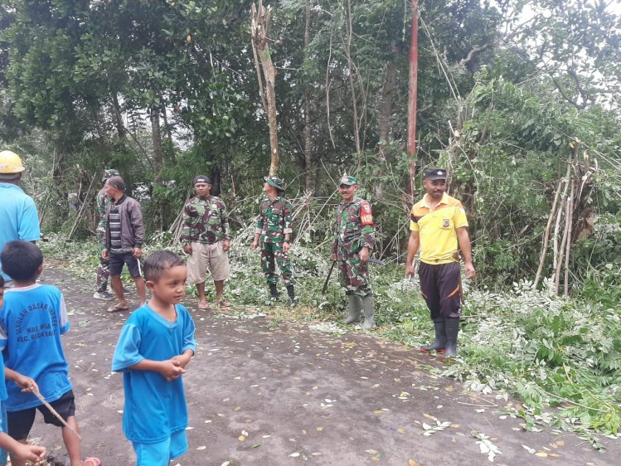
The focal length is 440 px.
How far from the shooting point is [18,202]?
10.2ft

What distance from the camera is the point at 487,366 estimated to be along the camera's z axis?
3.89 m

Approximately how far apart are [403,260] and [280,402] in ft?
18.1

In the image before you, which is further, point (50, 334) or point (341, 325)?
point (341, 325)

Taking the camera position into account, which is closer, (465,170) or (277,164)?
(465,170)

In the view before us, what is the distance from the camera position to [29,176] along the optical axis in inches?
503

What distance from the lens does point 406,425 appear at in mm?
2981

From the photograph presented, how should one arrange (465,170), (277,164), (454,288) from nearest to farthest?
(454,288), (465,170), (277,164)

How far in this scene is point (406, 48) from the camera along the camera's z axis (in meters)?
8.68

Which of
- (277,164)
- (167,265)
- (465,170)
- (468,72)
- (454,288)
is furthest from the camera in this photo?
(468,72)

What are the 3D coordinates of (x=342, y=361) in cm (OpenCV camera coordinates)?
(31, 123, 416)

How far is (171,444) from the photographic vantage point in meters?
2.14

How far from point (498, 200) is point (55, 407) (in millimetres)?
6297

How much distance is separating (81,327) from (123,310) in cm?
73

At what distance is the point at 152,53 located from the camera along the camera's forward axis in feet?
31.4

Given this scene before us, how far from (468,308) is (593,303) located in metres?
1.49

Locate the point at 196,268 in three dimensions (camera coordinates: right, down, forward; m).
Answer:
(-1.53, 0.47, 5.83)

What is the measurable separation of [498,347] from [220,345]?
2.77 meters

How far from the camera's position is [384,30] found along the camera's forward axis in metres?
8.24

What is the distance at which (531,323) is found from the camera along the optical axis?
14.9ft

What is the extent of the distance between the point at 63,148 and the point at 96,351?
9.23m

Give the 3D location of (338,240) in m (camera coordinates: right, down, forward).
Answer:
(0.35, 0.10, 5.37)

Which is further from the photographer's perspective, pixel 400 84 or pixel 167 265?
pixel 400 84
